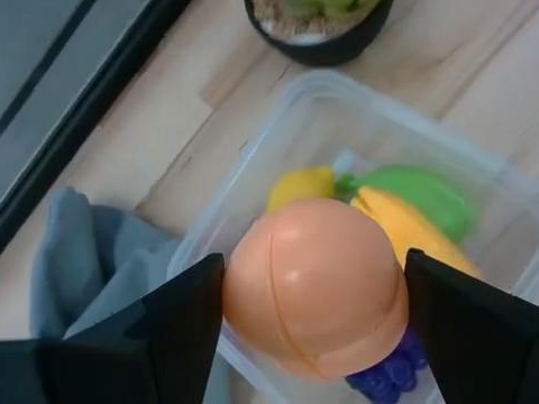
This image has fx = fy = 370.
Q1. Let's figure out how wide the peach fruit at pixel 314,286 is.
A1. 50mm

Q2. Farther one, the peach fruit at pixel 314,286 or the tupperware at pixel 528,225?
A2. The tupperware

